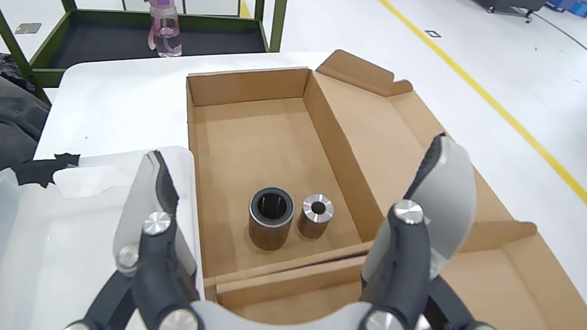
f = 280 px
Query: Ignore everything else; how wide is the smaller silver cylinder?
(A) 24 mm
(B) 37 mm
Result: (B) 37 mm
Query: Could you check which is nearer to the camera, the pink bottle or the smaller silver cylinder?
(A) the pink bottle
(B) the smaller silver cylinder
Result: (B) the smaller silver cylinder
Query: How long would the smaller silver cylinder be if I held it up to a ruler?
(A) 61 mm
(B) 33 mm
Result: (A) 61 mm
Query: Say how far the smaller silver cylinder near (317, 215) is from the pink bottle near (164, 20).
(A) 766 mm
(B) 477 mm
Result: (A) 766 mm
